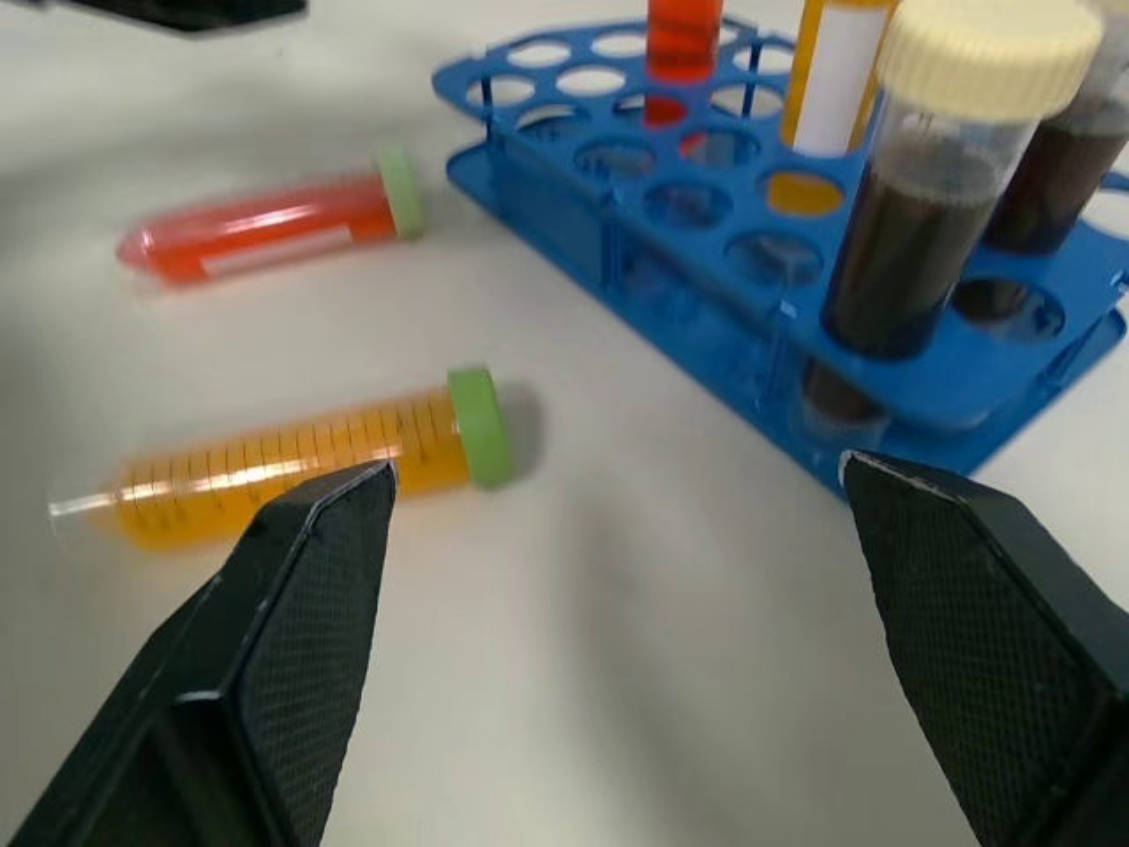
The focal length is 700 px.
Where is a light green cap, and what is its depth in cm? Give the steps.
Position in the image: (480, 419)
Edges: (467, 369), (496, 485)
Span in pixels = √((496 - 467)² + (485 - 369)²) = 120 px
Physical span ≈ 3.3 cm
Depth = focal length × physical span / span in pixels = 700 × 3.3 / 120 = 19.2 cm
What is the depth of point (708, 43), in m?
0.27
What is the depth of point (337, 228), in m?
0.27
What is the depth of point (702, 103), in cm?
26.2
